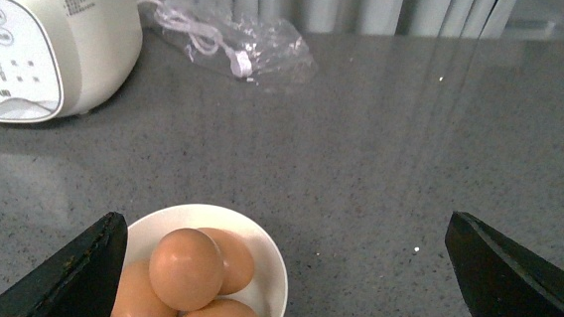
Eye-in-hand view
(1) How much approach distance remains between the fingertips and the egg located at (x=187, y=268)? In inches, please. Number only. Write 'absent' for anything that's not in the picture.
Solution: 3
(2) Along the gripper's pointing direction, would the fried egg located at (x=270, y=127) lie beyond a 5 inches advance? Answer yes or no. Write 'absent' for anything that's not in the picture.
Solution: absent
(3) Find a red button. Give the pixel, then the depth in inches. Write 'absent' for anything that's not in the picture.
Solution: absent
